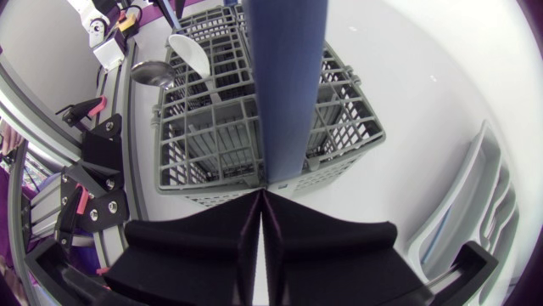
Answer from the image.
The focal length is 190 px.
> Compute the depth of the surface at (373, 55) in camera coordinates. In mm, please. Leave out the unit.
326
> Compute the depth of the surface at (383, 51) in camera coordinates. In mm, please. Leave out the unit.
336
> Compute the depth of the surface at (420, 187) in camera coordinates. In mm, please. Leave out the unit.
203
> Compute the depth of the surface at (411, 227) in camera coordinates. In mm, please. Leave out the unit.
181
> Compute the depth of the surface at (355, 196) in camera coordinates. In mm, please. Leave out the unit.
207
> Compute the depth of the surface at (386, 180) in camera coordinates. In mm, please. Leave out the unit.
213
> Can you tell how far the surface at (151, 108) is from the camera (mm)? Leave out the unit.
280
